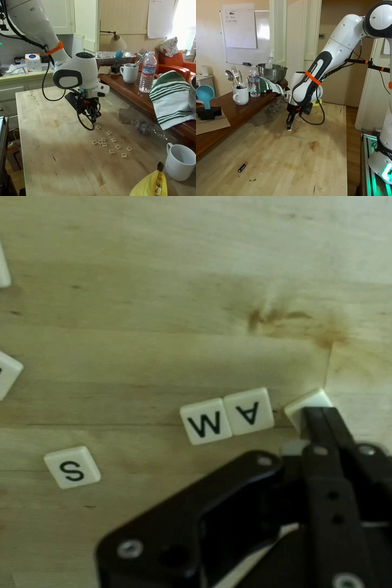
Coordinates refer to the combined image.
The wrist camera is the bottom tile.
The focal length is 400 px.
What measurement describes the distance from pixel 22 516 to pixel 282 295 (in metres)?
0.16

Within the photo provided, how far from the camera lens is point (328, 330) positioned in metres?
0.15

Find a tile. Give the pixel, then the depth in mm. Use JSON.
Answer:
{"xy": [249, 411], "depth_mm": 167}

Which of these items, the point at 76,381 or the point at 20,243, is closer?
the point at 20,243

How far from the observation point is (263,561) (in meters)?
0.08

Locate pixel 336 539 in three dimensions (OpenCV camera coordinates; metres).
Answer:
(0.028, 0.030, 0.077)

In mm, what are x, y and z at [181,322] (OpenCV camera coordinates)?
(-5, -26, 153)

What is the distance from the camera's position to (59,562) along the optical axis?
0.22 metres

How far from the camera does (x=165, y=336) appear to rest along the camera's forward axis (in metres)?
0.16

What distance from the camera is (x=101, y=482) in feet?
0.64

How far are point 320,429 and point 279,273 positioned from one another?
59mm

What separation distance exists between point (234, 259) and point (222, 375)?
0.05 metres

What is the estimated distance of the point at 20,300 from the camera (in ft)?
0.50

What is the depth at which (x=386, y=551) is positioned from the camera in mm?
83

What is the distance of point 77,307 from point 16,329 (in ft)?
0.08

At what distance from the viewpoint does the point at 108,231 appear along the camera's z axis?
0.14m

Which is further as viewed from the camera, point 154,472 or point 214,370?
point 154,472
